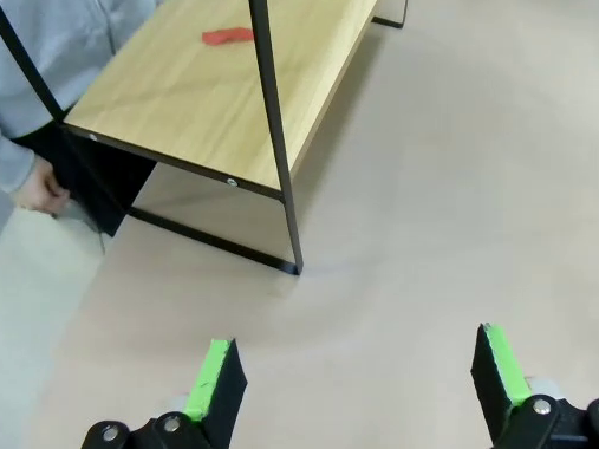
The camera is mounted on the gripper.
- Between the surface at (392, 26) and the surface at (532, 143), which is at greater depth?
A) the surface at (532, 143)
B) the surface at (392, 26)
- B) the surface at (392, 26)
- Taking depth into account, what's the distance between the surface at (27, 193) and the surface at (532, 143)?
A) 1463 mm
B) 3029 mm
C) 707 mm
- C) 707 mm
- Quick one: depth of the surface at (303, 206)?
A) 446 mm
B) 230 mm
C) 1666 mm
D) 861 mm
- A) 446 mm
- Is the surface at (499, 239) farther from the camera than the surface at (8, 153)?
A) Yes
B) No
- B) No
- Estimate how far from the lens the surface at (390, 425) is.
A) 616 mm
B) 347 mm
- B) 347 mm
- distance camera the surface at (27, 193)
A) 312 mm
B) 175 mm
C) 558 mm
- C) 558 mm
